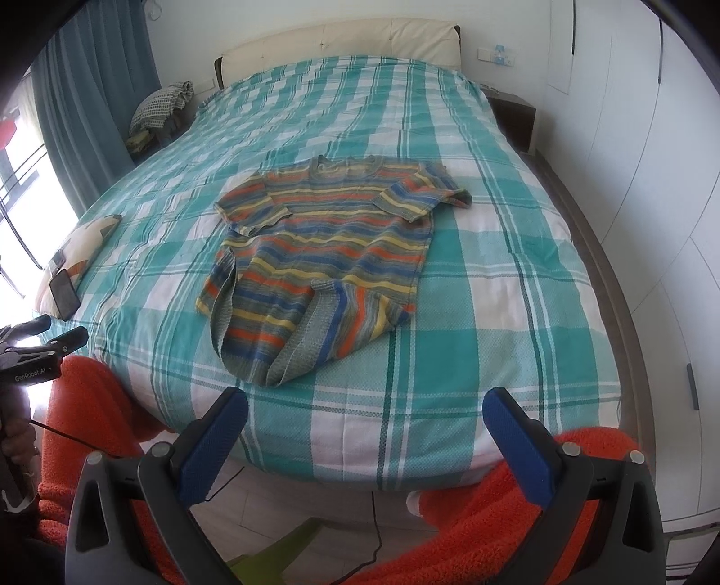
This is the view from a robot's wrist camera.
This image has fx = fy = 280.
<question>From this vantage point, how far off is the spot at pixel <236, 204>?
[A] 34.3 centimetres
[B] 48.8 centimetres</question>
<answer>B</answer>
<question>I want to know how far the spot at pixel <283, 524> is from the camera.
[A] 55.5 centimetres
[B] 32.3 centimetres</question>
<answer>A</answer>
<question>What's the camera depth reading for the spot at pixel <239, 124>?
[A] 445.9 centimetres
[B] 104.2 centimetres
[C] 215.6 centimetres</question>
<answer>B</answer>
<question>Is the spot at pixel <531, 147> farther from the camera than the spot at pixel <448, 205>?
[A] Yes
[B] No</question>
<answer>A</answer>
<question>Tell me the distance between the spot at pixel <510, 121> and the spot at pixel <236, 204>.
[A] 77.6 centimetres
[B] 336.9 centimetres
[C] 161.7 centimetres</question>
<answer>C</answer>
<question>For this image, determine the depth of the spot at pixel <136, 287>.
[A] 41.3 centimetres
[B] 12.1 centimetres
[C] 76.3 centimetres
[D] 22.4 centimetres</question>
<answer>A</answer>
